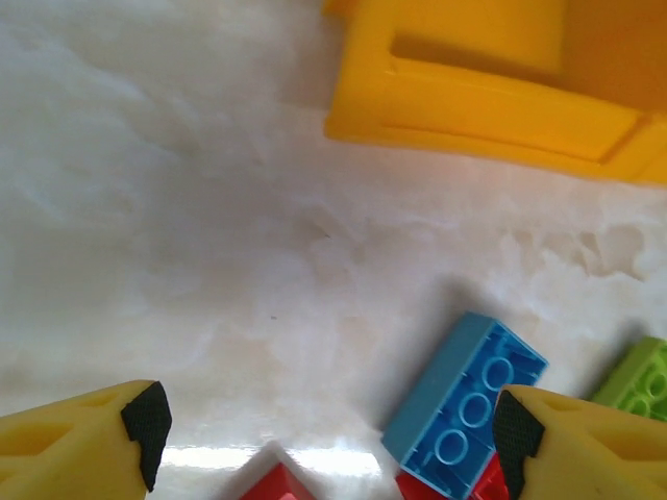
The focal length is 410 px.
**Question:** From the camera's viewpoint, should the blue brick at (465, 401) be moved left or right to close the sideways gap to the lime brick at (641, 380)?
Options: left | right
**Answer:** right

**Question:** Which side of the blue brick at (465, 401) is the midpoint between the lime brick at (641, 380) and the blue brick at (465, 401), left or right?
Options: left | right
**Answer:** right

